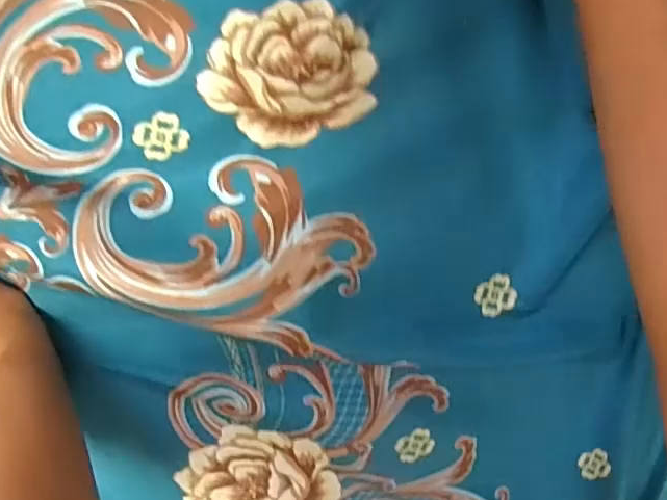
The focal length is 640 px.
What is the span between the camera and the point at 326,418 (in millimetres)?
420

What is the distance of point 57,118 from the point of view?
0.345 meters

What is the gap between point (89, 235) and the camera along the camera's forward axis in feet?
1.121

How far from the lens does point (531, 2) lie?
37.8 centimetres

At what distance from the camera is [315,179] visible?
0.393 m

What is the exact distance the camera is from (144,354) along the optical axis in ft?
1.329

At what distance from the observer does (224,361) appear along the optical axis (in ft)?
1.345

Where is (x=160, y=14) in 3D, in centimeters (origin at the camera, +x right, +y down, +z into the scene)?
(-9.9, -13.6, 33.9)

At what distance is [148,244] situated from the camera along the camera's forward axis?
0.366m

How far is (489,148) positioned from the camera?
1.320 feet
